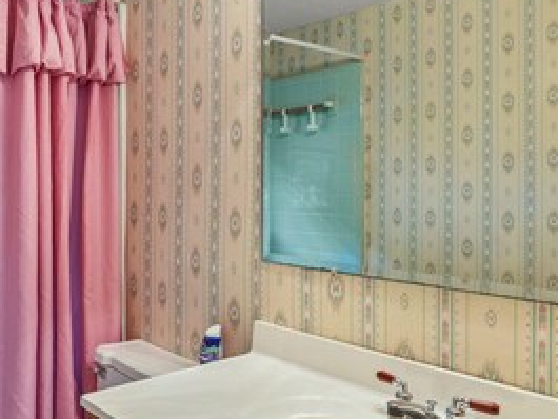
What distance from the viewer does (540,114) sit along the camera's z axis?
3.64 ft

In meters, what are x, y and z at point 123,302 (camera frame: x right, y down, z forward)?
(-0.58, 0.34, 1.99)

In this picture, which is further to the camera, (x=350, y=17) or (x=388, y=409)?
(x=350, y=17)

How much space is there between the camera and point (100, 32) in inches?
71.1

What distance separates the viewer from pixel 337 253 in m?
1.40

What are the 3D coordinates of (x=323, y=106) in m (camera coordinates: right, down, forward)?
(0.10, -0.26, 1.43)

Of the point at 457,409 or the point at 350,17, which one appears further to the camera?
the point at 350,17

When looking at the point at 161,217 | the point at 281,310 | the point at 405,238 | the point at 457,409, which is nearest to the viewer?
the point at 457,409

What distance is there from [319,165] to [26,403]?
3.86 ft

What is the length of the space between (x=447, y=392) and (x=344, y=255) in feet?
1.17

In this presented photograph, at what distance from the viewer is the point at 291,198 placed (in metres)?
1.49

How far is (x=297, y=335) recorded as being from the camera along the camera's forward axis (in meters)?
1.43

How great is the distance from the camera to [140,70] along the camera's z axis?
6.36 feet

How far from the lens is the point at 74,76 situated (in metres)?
1.77

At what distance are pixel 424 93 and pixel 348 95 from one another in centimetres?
19

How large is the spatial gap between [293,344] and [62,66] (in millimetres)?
1105

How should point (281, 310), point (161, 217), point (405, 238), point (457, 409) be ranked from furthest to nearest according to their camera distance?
1. point (161, 217)
2. point (281, 310)
3. point (405, 238)
4. point (457, 409)

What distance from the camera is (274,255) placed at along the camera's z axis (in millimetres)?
1535

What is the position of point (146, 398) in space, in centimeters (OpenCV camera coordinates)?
(-27, 38, 112)

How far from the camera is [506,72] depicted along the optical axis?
45.3 inches

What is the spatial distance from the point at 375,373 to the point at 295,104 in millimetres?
674

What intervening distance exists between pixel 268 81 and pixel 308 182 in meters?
0.31
